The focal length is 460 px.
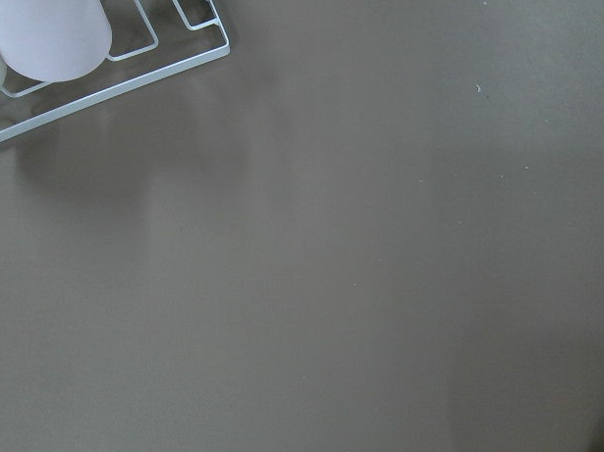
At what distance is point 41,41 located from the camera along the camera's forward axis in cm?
27.9

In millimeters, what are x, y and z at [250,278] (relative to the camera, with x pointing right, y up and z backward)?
(-43, -45, -386)

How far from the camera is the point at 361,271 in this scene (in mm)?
393

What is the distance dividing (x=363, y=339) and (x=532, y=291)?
156mm

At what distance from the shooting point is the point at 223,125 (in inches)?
15.83

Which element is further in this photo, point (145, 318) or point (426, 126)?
point (426, 126)

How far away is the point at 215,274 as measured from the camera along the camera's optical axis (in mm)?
384

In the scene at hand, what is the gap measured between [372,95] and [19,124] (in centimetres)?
30.3

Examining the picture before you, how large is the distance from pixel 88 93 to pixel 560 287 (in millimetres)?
446

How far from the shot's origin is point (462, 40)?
42.8 cm

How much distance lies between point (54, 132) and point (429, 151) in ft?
1.075

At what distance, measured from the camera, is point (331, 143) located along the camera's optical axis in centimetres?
40.6

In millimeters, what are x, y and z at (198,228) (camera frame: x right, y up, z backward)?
(-88, -3, -389)

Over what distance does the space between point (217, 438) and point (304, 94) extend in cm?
30.2

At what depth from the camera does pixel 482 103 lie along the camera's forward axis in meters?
0.421

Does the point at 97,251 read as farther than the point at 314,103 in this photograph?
No

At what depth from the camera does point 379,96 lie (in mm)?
415

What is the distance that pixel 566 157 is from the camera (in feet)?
1.375

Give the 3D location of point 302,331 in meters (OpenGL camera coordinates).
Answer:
(0.000, -0.089, -0.382)

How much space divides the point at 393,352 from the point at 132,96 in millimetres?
316
